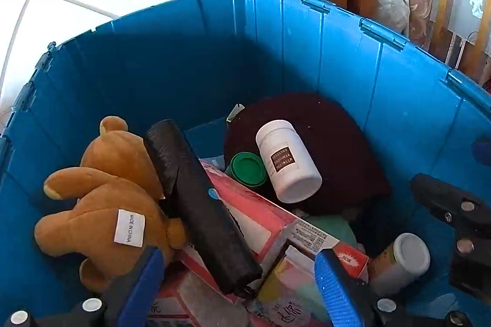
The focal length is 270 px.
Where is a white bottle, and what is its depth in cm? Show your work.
Location: (294, 176)
Edges: (267, 170), (307, 150)
Apparent size = sqrt((307 - 267)**2 + (170 - 150)**2) = 45 px
Physical size ~ 4.4 cm
Depth = focal length * physical size / apparent size = 270 * 4.4 / 45 = 26.4 cm
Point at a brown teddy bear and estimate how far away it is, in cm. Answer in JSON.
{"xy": [129, 188], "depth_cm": 19.2}
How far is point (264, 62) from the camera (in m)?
0.46
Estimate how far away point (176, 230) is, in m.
0.20
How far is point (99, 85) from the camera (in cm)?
42.6
